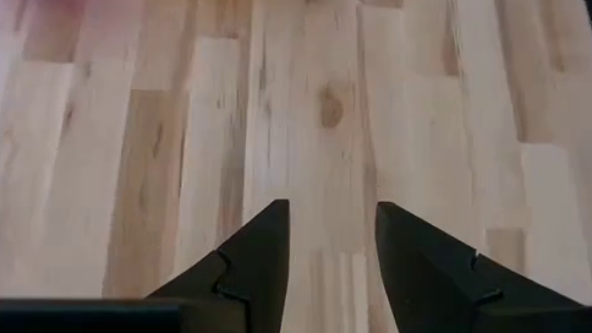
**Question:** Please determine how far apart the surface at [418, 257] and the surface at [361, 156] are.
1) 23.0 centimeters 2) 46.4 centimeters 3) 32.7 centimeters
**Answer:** 1

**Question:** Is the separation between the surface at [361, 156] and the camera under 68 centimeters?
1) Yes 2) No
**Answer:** 1

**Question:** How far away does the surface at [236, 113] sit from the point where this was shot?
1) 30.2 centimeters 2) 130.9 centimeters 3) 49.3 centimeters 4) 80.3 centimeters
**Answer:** 1

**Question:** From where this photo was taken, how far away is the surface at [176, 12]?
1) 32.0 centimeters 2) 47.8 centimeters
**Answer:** 1

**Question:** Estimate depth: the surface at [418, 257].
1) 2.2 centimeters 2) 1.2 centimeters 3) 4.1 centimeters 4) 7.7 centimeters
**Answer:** 4

